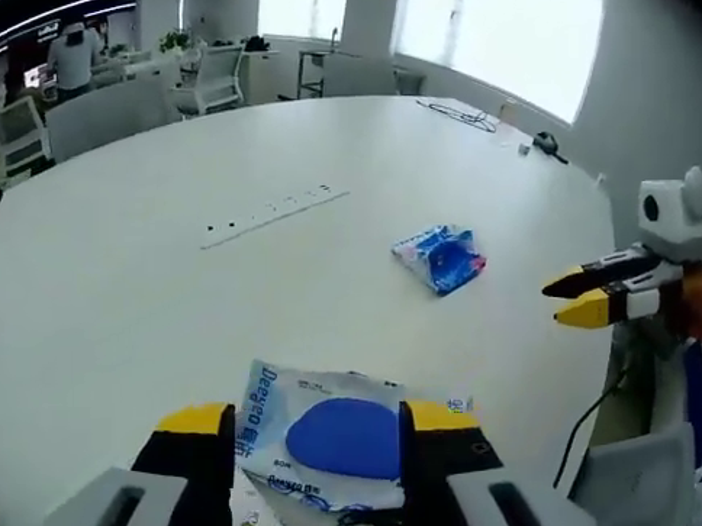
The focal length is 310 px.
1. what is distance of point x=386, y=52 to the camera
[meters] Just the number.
2.351
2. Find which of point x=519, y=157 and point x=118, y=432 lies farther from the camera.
point x=519, y=157
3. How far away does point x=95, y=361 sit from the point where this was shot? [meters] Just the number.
0.234
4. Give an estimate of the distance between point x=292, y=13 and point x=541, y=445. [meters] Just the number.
4.330
